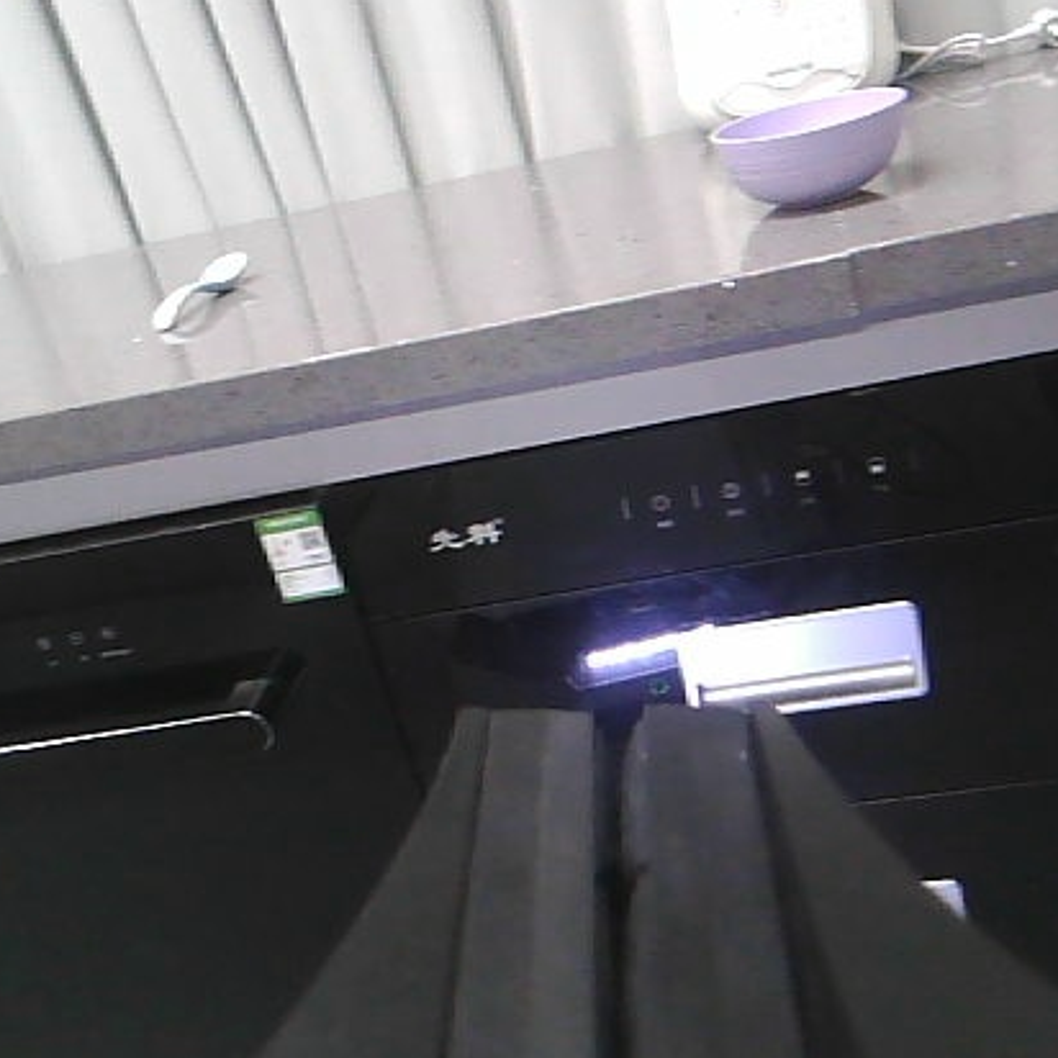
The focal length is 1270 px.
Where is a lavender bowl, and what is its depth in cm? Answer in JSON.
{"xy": [807, 155], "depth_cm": 82.9}
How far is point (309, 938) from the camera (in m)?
0.998
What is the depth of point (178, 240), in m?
1.424
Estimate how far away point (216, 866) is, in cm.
97.4
